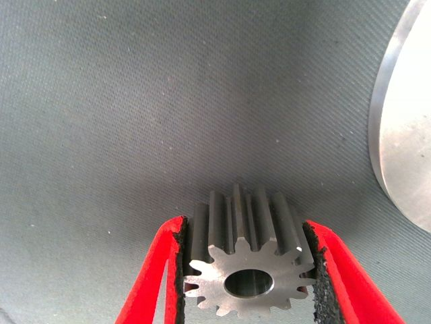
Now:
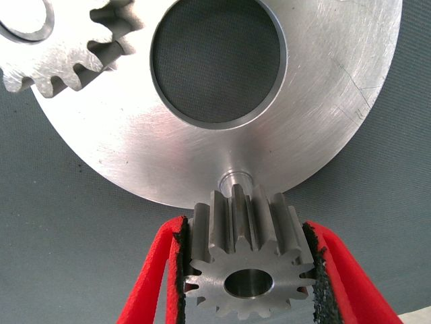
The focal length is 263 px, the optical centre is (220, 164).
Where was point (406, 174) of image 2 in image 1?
out of view
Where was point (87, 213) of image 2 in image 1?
[290, 193]
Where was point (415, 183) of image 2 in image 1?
out of view
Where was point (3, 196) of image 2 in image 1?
[216, 141]
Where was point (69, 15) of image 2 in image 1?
out of view
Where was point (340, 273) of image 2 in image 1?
on the gripper
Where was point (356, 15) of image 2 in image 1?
out of view
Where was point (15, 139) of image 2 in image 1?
[296, 73]
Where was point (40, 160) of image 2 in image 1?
[299, 110]
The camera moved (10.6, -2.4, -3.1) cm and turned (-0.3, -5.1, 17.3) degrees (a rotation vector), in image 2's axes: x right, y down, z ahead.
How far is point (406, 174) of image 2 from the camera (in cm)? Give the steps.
Same point in image 1: out of view, so can't triangulate
Estimated depth ~ 14.2 cm
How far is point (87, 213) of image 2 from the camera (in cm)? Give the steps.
Same point in image 1: (290, 193)
Lens distortion: small
With the camera's turn undone = (290, 193) rotated by (0.3, 5.1, -17.3) degrees = (321, 166)
Shift in x = 321 - 87 = 234 px
Pixels from centre = 321 - 220 = 101 px
Depth = (focal length * move right - pixels from centre * move ahead) / shift = (263 * 10.6 - 101 * (-3.1)) / 234 = (2787.8 - (-313.1)) / 234 = 3100.9 / 234 = 13.3 cm
